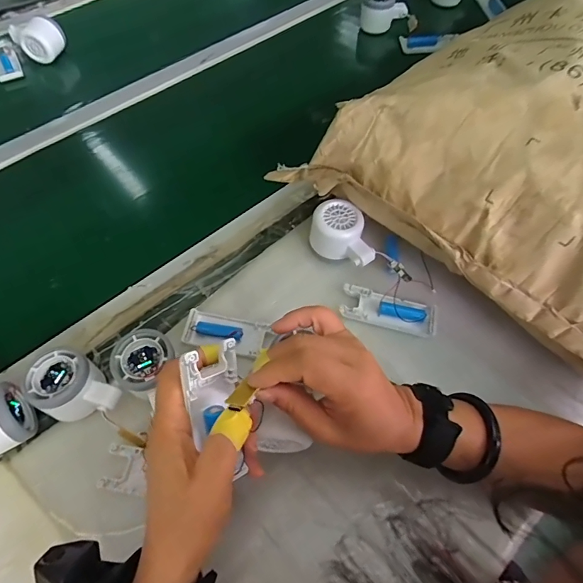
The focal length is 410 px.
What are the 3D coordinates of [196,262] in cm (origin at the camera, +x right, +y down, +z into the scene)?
(-11.6, -3.6, 50.3)

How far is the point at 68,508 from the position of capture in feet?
1.19

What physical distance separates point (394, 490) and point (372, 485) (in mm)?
19

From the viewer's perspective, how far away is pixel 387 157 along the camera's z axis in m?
0.39

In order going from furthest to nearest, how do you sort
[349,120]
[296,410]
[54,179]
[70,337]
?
[54,179] → [70,337] → [349,120] → [296,410]

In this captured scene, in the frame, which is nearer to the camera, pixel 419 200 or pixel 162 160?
pixel 419 200

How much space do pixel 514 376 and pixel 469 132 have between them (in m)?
0.26

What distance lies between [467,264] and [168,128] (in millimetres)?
605

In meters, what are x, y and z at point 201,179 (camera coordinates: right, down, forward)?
(-0.171, -0.213, 0.778)

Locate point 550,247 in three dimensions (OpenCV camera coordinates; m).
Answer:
(0.213, -0.036, 0.338)

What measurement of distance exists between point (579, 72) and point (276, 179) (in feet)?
0.95

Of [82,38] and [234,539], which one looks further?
[82,38]

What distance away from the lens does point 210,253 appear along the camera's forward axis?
0.51m

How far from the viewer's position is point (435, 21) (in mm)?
845

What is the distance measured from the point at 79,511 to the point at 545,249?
458 millimetres

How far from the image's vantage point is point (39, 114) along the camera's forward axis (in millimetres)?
699

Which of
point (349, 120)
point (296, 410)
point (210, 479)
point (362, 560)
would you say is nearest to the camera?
point (210, 479)

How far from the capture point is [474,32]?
47.8 centimetres

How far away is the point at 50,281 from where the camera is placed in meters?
0.51

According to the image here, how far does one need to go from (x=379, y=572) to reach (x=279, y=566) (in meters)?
0.08

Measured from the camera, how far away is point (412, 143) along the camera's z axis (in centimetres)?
37.1

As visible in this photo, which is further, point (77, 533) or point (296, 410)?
point (77, 533)

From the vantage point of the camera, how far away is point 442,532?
0.35 m
